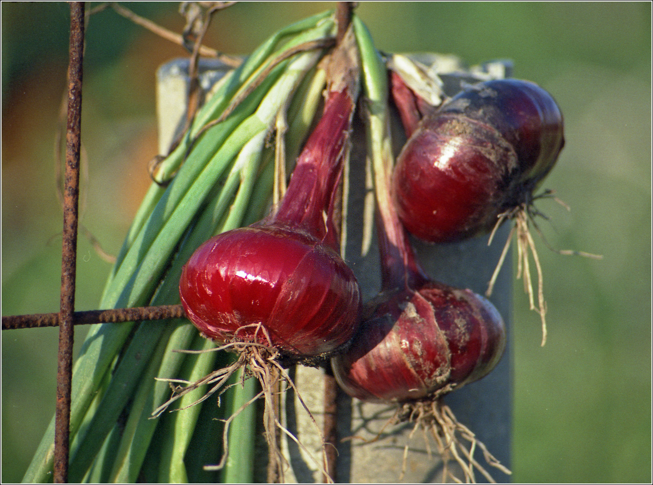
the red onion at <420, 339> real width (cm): 7.3
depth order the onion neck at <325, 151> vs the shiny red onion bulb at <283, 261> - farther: onion neck
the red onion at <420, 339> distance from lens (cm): 33.2
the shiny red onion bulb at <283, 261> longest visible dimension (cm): 10.2
